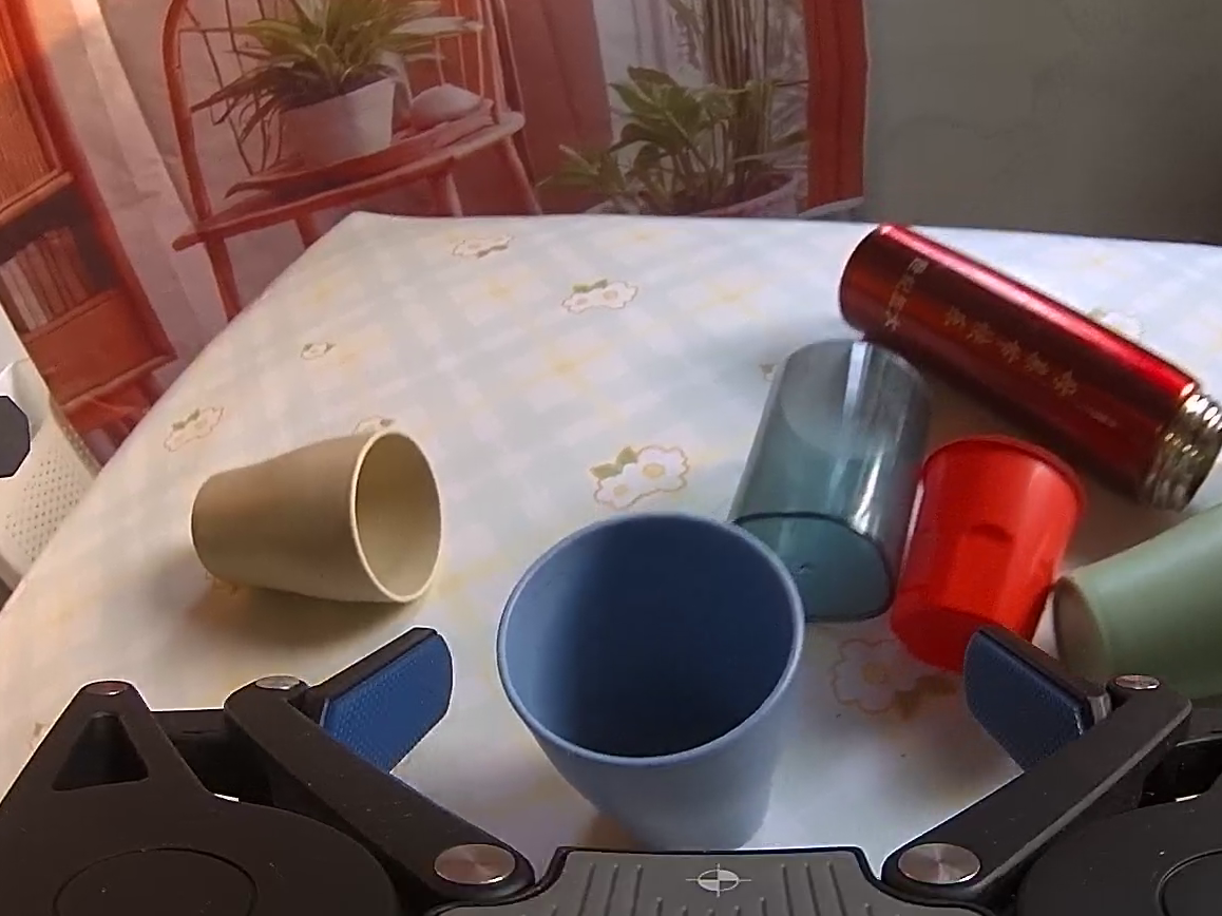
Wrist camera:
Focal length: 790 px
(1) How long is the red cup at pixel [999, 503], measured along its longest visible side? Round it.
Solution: 3 inches.
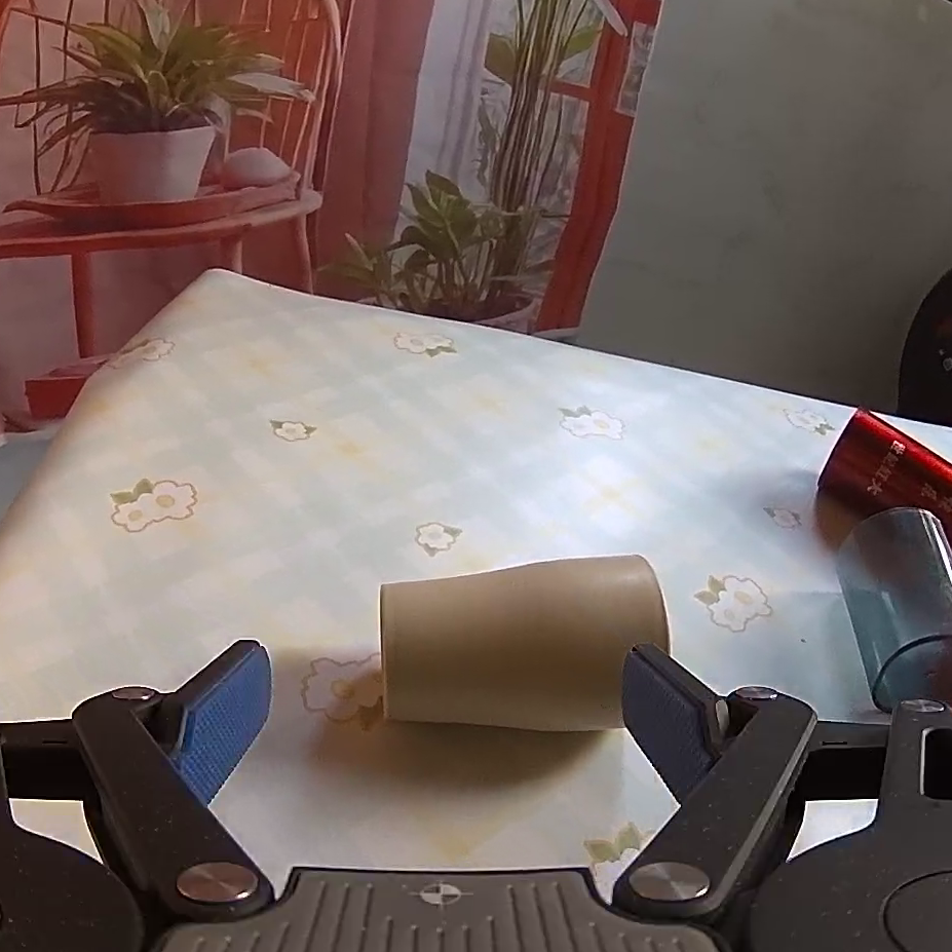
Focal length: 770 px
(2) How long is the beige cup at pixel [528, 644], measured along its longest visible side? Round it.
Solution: 4 inches.
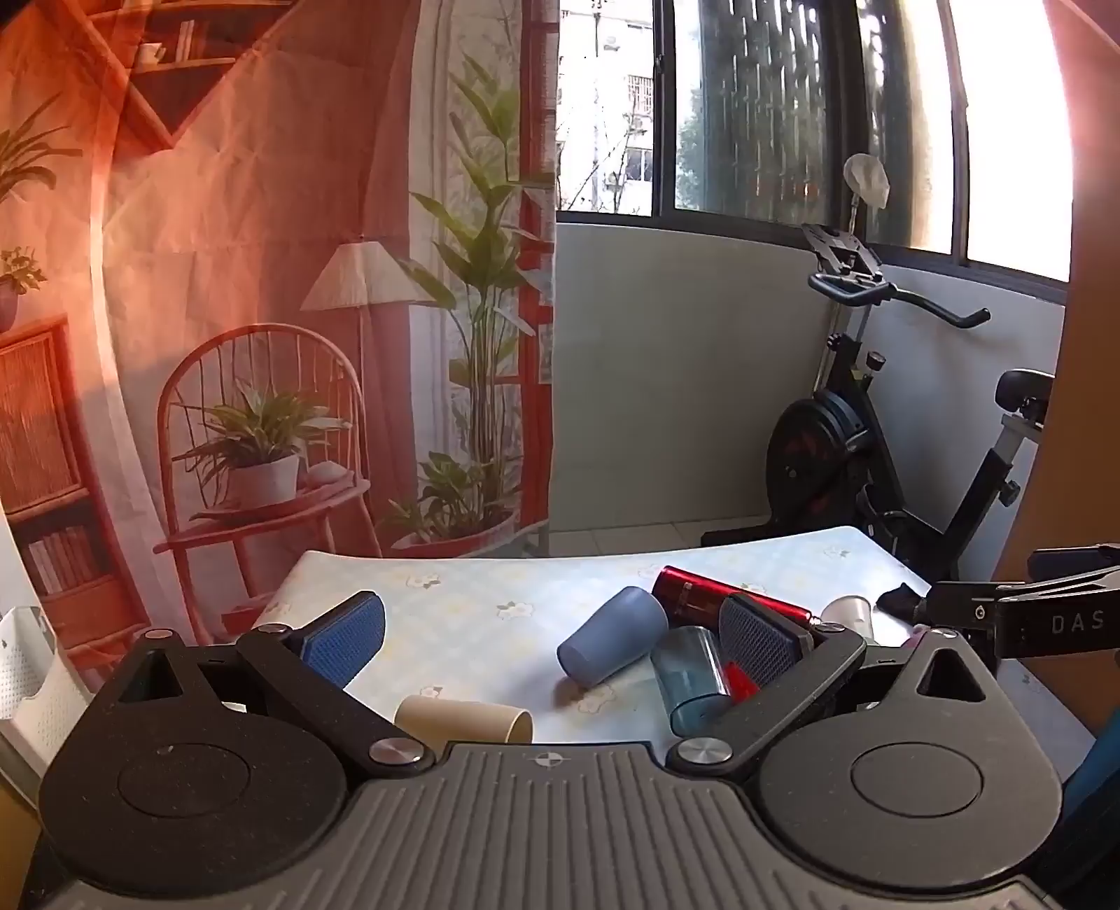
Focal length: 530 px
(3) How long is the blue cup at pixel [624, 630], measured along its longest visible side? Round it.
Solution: 5 inches.
